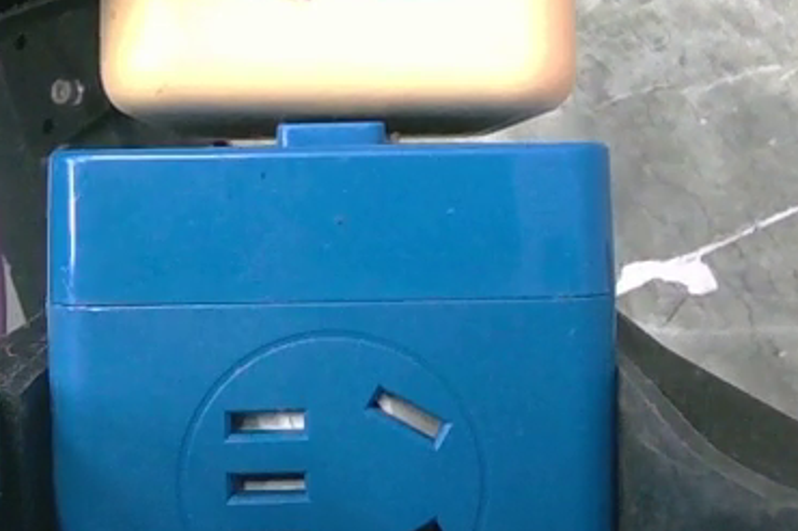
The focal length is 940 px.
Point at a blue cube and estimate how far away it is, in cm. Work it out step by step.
Position in the image: (333, 309)
Endpoints: (54, 406), (611, 406)
Span in the image = 611 - 54 = 557 px
Real span ≈ 5.6 cm
Depth = focal length × real span / span in the image = 940 × 5.6 / 557 = 9.5 cm
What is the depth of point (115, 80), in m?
0.102
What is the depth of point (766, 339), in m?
0.259
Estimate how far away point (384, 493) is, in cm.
9.2
